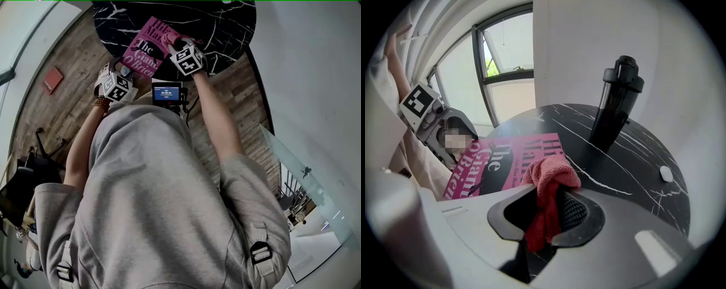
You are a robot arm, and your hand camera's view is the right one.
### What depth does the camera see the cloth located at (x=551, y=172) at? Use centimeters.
8.7 centimeters

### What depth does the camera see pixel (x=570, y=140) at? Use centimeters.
23.5 centimeters

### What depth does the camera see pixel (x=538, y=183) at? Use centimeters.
9.0 centimeters

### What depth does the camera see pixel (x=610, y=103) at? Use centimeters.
14.7 centimeters

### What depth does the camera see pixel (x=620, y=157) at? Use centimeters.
18.6 centimeters

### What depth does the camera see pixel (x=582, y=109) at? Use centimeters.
42.4 centimeters

